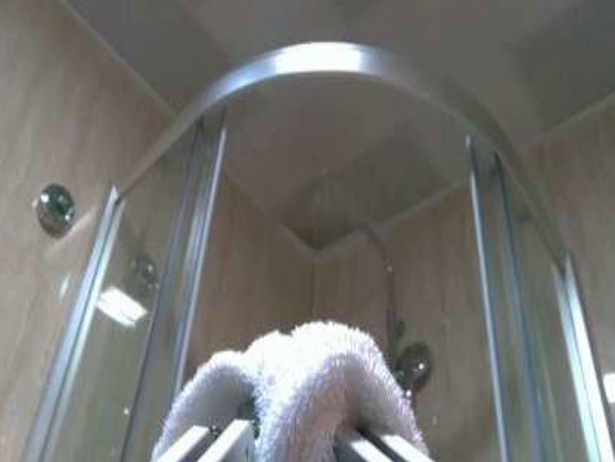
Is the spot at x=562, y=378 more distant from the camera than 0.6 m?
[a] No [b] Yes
b

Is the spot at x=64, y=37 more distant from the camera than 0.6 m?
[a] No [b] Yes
b

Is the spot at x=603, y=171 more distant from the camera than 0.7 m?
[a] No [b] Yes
b

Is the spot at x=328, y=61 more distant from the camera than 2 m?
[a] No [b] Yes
a

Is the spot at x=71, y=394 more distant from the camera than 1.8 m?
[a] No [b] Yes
a

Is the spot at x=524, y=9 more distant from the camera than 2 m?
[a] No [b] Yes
a

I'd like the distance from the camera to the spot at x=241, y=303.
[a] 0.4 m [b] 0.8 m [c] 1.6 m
c

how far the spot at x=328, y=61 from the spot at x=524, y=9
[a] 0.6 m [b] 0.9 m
a

